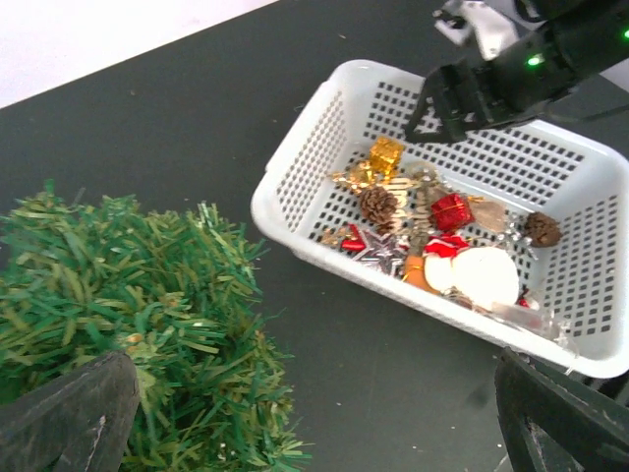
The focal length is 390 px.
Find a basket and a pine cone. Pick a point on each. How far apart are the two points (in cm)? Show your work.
Basket: pixel (538, 166), depth ≈ 44.0 cm
Pine cone: pixel (378, 204), depth ≈ 45.1 cm
Offset in the image plane ≈ 18.7 cm
Depth offset = 45.1 - 44.0 = 1.1 cm
Straight-line distance = √(offset in the image plane² + depth offset²) = √(18.7² + 1.1²) = 18.7 cm
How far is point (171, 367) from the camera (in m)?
0.149
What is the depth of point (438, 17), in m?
0.359
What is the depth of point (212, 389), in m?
0.155
